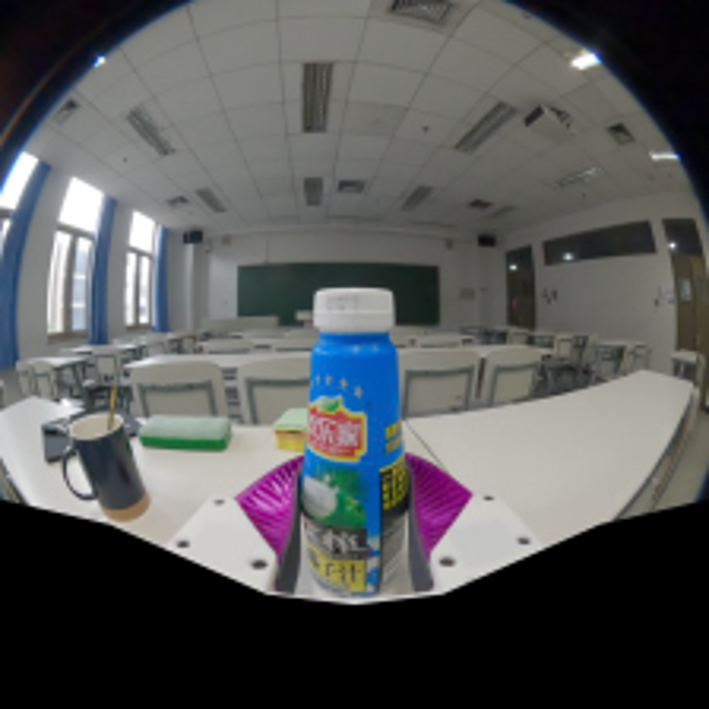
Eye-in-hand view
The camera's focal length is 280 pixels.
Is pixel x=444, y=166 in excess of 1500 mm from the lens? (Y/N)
Y

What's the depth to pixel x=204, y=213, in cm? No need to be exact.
455 cm

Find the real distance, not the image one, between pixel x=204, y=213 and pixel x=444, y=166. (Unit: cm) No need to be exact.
463 cm

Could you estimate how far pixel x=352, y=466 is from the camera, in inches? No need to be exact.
4 in

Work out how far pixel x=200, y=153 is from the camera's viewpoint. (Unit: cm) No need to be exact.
242 cm

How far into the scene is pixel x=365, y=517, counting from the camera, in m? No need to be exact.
0.11 m

